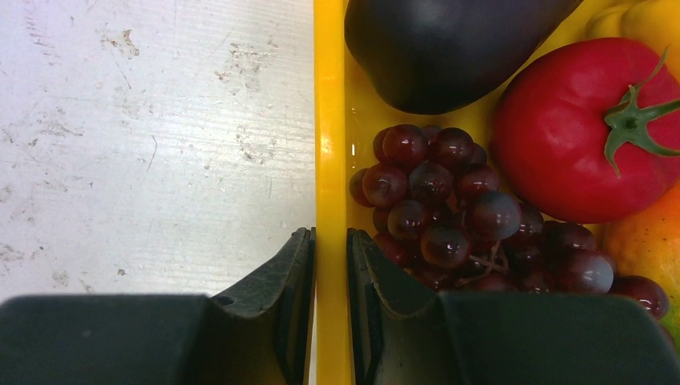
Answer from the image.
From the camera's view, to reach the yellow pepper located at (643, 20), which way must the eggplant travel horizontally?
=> right
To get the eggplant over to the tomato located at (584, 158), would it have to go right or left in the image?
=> right
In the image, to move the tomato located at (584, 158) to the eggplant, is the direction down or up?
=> up
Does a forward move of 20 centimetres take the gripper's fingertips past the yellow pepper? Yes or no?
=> yes
